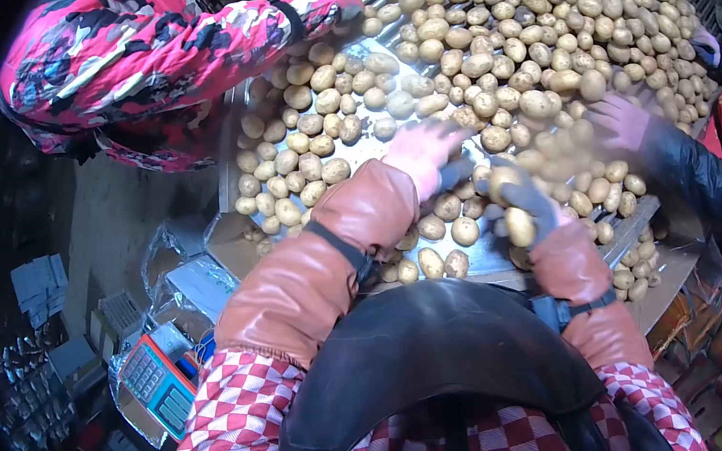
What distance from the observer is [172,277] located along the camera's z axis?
3.104 feet

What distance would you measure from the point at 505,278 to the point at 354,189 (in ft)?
1.09

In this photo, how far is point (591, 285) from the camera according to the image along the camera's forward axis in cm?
28.2

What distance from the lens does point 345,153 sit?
548 mm

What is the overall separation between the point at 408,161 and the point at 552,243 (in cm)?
22.2

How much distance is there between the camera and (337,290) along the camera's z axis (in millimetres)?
304

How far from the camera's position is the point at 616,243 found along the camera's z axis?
411 mm

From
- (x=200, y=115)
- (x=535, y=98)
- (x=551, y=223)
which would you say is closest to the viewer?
(x=551, y=223)

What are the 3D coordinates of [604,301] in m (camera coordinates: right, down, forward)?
(0.312, 0.096, 0.274)

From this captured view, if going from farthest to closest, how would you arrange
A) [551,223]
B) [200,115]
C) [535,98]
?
[200,115], [535,98], [551,223]

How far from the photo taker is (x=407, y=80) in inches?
18.53

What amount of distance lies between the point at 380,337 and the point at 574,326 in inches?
10.11

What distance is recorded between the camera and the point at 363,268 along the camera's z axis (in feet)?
1.17

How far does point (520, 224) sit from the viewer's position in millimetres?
352

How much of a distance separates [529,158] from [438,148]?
0.20 m

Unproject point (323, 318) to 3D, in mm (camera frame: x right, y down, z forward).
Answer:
(-41, 95, 293)

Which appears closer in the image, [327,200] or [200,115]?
[327,200]

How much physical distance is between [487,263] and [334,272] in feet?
1.15

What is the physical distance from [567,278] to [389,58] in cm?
46.3

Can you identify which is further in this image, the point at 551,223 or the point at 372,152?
the point at 372,152

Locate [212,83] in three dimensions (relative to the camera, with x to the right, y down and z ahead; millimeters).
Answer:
(-192, -176, 302)

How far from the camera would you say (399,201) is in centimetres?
34.4
